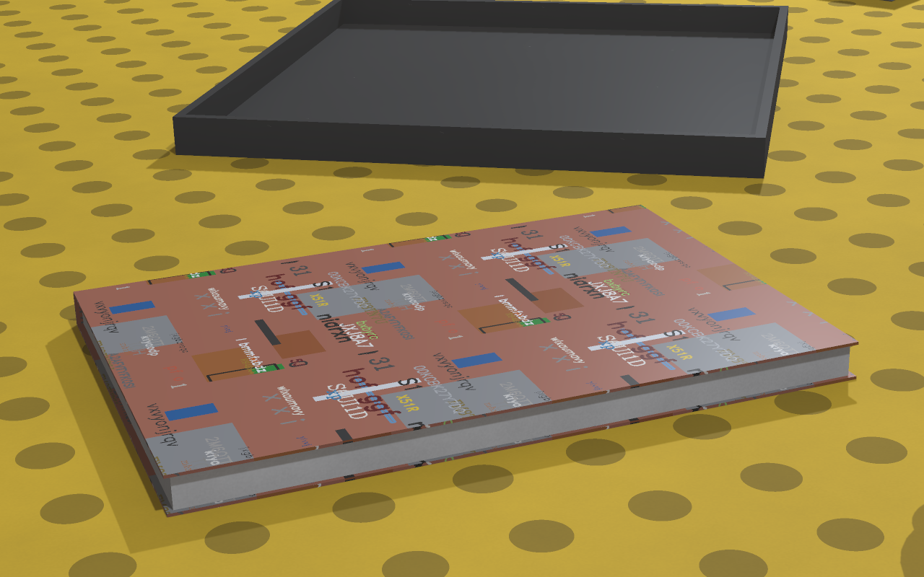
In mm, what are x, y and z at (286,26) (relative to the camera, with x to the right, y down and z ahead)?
(-106, -158, 1016)

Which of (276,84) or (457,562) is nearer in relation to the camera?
(457,562)

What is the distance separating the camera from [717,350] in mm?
514

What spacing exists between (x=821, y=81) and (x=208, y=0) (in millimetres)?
427

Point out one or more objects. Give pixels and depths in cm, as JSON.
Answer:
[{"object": "book", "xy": [437, 352], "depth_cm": 51.9}]

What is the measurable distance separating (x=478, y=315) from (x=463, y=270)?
0.042 metres

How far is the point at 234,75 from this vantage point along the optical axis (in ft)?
2.727

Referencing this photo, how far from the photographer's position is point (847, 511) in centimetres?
44.5

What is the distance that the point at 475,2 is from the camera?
98.3 cm

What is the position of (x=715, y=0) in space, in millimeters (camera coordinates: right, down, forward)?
(159, -181, 1055)

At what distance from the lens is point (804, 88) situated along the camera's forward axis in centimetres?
85.0

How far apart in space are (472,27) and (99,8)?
258 mm

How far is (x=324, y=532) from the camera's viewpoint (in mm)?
442

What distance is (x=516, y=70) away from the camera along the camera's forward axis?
88.7 centimetres

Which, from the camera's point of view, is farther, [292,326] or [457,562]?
[292,326]

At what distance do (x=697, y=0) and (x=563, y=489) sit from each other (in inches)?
25.66

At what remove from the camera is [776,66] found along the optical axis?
32.29 inches

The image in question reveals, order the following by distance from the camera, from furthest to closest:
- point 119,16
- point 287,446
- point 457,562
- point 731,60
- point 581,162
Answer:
point 119,16 → point 731,60 → point 581,162 → point 287,446 → point 457,562
